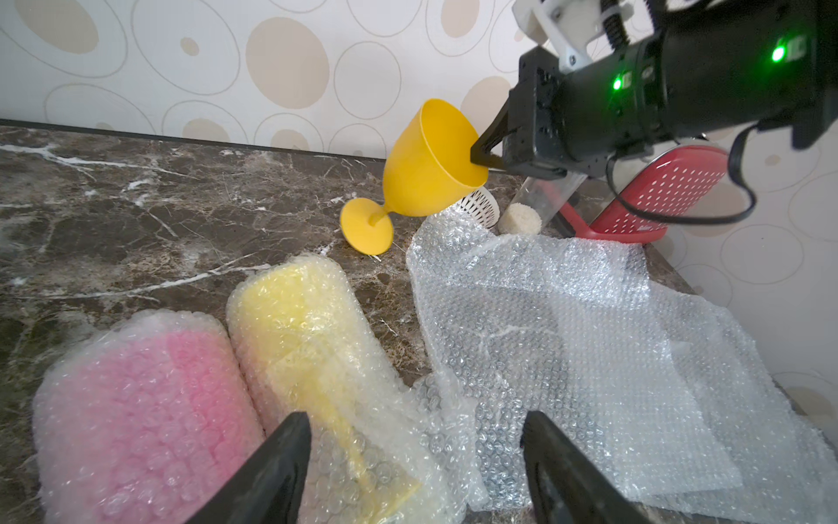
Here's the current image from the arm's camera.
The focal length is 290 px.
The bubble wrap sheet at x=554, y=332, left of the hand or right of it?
right
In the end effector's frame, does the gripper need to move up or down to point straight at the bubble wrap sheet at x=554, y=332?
down
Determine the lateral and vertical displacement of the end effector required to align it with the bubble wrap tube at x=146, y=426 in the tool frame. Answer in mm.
133 mm left, then 46 mm down
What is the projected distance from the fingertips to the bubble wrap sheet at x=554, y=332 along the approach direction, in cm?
~24.7 cm
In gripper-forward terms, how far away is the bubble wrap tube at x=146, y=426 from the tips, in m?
~0.033 m
